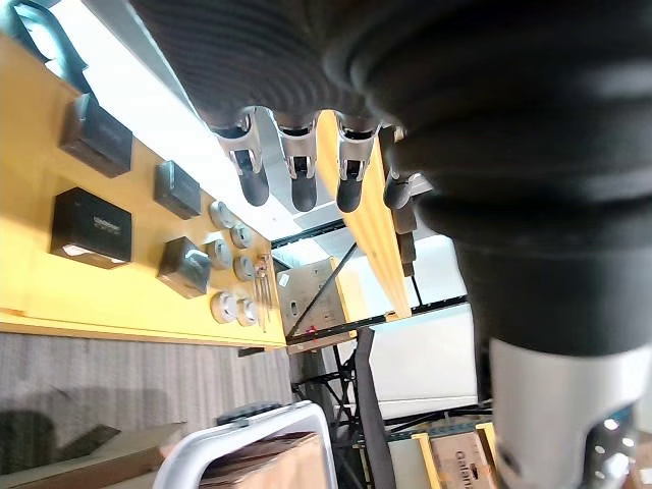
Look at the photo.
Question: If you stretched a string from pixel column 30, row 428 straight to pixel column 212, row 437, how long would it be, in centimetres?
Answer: roughly 49.4cm

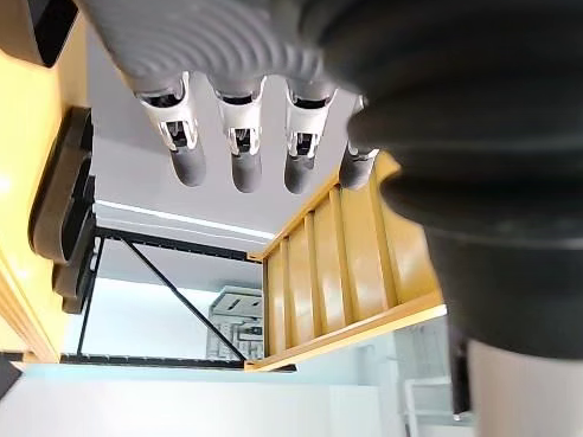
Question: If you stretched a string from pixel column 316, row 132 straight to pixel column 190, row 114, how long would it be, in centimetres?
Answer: roughly 5.0cm

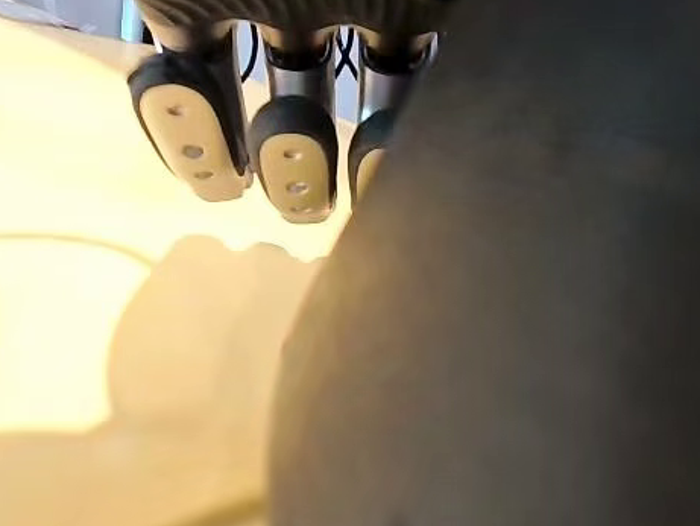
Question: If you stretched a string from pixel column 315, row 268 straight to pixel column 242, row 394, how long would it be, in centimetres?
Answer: roughly 7.2cm

